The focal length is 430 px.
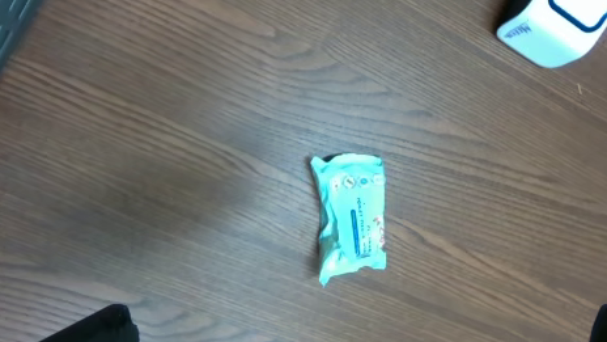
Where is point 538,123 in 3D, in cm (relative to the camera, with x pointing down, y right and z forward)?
(-5.6, 28.0, 48.2)

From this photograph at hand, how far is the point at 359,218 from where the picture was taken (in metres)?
0.41

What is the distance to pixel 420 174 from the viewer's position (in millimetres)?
456

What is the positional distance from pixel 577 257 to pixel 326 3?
430 millimetres

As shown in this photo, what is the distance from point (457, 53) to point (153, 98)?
318 millimetres

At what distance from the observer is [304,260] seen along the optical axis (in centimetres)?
43.6

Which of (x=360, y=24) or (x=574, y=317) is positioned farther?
(x=574, y=317)

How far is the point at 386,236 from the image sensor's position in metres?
0.45

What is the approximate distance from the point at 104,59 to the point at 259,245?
0.22 m

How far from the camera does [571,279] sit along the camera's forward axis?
500 mm

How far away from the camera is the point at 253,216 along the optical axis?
1.394 feet

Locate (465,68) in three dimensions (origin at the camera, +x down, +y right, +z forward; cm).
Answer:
(-11.4, 18.1, 46.2)

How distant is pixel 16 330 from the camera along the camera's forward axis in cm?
39.2

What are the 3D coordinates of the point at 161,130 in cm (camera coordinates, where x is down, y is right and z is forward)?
(-3.7, -13.0, 40.7)

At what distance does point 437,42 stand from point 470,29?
0.04 m

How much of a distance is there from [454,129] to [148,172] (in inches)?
12.57

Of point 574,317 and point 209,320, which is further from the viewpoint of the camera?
point 574,317

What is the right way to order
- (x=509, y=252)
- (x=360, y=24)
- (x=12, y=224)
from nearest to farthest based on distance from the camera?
(x=12, y=224) → (x=360, y=24) → (x=509, y=252)

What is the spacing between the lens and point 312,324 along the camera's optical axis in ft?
1.45

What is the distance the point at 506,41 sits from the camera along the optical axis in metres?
0.46

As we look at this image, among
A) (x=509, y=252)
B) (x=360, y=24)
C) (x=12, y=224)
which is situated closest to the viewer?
(x=12, y=224)

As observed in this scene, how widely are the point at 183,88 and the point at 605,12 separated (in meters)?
0.43

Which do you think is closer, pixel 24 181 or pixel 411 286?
pixel 24 181
